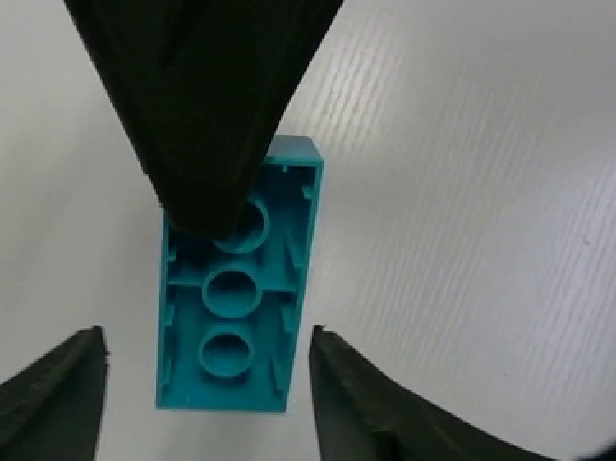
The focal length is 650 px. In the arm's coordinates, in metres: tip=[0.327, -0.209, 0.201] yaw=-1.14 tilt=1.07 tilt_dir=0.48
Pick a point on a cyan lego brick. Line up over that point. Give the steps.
Cyan lego brick: pixel (234, 291)
Spot straight below the gripper: (207, 347)
Gap right in the picture ≈ 0.007 m
Gap up in the picture ≈ 0.012 m
Picture right, in the arm's axes = (cos(yaw), sin(yaw)) = (cos(-1.14), sin(-1.14)) = (0.418, -0.909)
Picture up, in the arm's axes = (-sin(yaw), cos(yaw)) = (0.909, 0.418)
Move = gap right × picture right + gap up × picture up = 0.007 × (0.418, -0.909) + 0.012 × (0.909, 0.418) = (0.014, -0.001) m
New position = tip + move = (0.327, -0.209) + (0.014, -0.001) = (0.341, -0.210) m
Length of the move = √(0.014² + (-0.001)²) = 0.014 m
Lined up already (within 0.02 m)? 0.014 < 0.02, so yes
